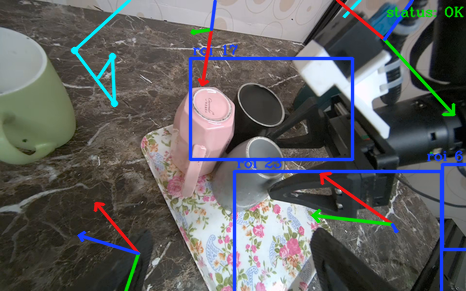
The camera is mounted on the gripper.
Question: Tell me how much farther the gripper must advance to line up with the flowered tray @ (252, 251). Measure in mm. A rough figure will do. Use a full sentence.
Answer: The fingertips would come level with the flowered tray @ (252, 251) after a forward move of 85 mm.

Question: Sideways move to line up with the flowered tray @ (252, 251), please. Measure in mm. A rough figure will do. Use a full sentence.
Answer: Compared with the fingertips, the flowered tray @ (252, 251) sits off to the side by 32 mm to the right.

